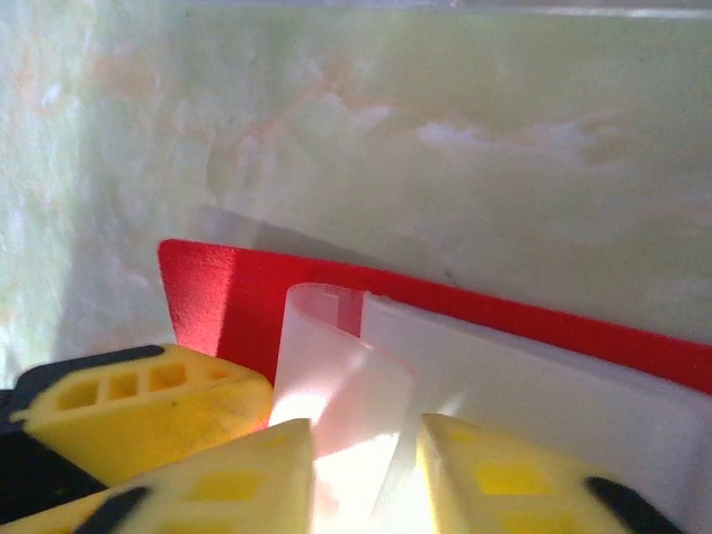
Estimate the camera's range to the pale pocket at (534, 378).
Approximately 8.4 cm.

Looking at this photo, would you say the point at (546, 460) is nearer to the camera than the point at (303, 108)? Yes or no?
Yes.

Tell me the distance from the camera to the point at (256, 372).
Approximately 13.2 cm.

